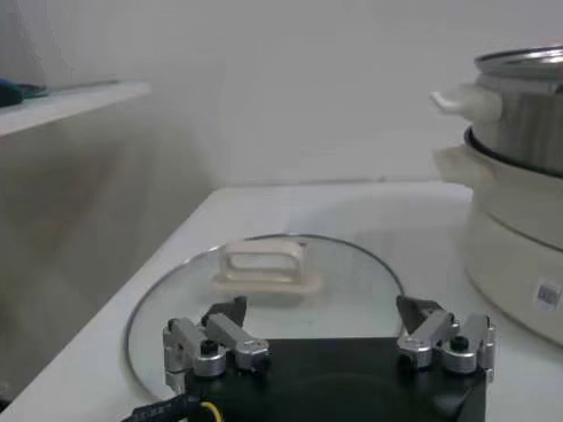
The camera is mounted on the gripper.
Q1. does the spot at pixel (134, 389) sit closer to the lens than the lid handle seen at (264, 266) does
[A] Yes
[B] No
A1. [A] Yes

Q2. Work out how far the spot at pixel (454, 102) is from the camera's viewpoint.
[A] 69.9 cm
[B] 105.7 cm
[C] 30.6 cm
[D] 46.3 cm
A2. [C] 30.6 cm

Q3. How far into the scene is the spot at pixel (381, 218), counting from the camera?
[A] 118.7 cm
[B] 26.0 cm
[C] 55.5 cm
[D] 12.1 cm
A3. [C] 55.5 cm

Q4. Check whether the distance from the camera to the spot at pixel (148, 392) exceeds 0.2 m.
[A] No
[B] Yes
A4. [B] Yes

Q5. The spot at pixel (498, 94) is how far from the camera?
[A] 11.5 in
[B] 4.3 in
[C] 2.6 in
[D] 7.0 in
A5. [A] 11.5 in

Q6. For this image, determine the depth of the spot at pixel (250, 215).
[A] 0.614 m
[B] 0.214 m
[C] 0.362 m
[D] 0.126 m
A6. [A] 0.614 m

